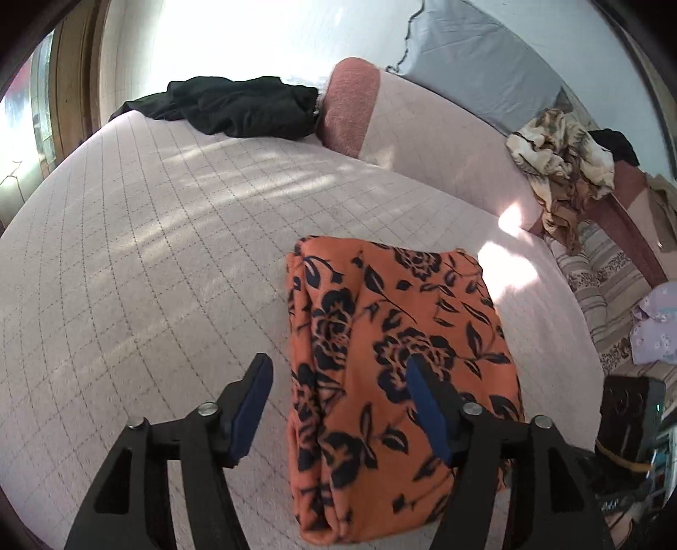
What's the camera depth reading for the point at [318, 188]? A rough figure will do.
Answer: 38 centimeters
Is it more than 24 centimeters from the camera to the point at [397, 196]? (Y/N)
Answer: Y
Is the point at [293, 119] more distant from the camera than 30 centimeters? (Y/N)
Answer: Y
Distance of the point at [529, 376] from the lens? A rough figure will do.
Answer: 29 centimeters
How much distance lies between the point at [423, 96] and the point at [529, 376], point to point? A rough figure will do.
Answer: 63 centimeters
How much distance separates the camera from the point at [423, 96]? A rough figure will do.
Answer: 48 centimeters
